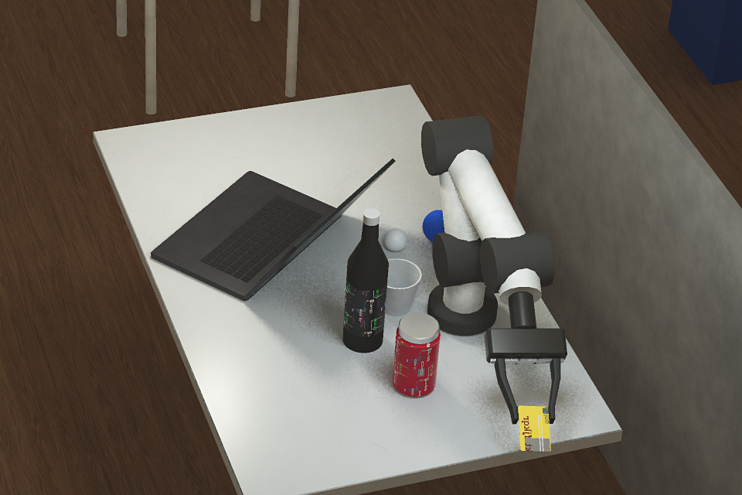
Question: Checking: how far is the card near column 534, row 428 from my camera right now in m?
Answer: 3.89 m, roughly.

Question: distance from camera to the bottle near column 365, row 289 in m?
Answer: 4.06 m from the camera.

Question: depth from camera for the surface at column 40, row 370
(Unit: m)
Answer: Its depth is about 5.03 m.

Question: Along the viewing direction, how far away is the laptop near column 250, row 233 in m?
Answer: Somewhere near 4.39 m.

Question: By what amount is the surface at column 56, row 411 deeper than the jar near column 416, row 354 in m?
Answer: Roughly 0.94 m.

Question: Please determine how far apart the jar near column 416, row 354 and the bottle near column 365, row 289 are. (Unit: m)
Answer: That's roughly 0.16 m.

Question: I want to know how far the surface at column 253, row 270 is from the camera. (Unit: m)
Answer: Maybe 4.31 m.

